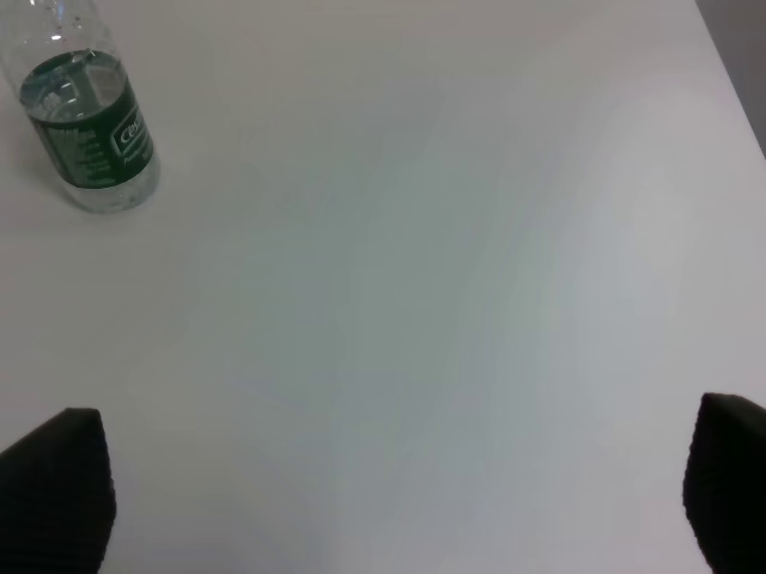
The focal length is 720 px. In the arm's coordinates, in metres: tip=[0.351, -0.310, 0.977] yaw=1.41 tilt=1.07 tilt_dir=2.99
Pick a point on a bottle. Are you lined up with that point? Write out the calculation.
Bottle: pixel (65, 72)
Where the gripper would land, going straight down: below the image
Offset right in the image ≈ -0.167 m
Offset up in the image ≈ 0.271 m
Image right, in the arm's axes = (cos(yaw), sin(yaw)) = (cos(1.41), sin(1.41)) = (0.160, 0.987)
Image up, in the arm's axes = (-sin(yaw), cos(yaw)) = (-0.987, 0.160)
Move = offset right · image right + offset up · image up = -0.167 · (0.160, 0.987) + 0.271 · (-0.987, 0.160) = (-0.294, -0.121) m
Target = tip + move = (0.351, -0.310) + (-0.294, -0.121) = (0.057, -0.431) m
Length of the move = √((-0.294)² + (-0.121)²) = 0.318 m
Lined up (within 0.02 m)? 0.318 ≥ 0.02, so no
